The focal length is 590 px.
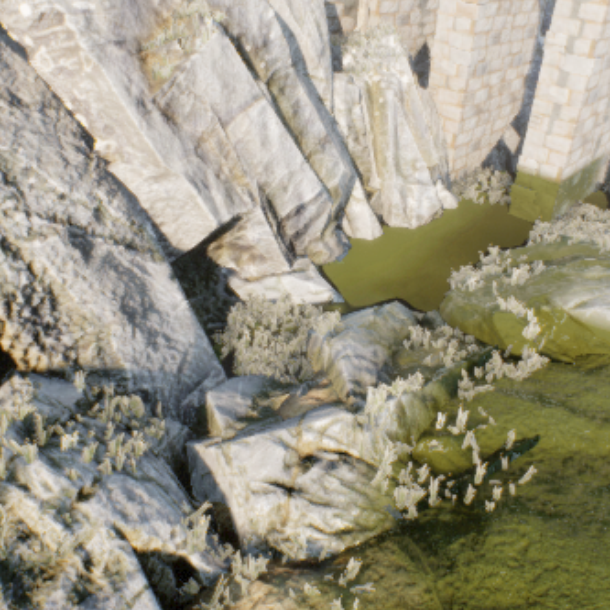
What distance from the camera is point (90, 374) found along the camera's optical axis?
8.58 metres

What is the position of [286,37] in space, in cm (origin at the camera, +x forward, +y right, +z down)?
(1226, -39, -593)

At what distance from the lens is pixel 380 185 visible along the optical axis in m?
14.2

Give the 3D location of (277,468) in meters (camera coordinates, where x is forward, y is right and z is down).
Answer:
(7.70, -0.29, 1.94)

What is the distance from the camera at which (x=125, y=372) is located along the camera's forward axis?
29.1 feet

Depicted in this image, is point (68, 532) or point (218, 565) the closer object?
point (68, 532)

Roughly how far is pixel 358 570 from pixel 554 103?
1096cm

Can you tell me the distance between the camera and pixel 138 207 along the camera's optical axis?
9753 mm

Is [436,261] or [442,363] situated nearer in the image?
[442,363]

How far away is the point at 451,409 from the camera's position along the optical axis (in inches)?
328

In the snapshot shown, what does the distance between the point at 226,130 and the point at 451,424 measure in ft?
20.6

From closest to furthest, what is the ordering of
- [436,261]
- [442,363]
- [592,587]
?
1. [592,587]
2. [442,363]
3. [436,261]

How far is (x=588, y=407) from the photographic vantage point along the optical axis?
8044 mm

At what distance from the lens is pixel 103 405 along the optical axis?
820 centimetres

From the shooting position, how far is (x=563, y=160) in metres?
13.2

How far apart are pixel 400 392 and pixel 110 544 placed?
3.77 metres

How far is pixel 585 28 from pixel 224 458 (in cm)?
1121

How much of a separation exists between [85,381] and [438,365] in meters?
5.12

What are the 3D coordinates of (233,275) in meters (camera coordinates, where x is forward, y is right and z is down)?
(11.49, -1.33, -0.65)

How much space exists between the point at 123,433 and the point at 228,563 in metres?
1.89

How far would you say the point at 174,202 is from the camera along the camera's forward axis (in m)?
9.92

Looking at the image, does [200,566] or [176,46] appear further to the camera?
[176,46]

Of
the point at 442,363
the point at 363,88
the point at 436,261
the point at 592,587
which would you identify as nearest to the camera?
the point at 592,587
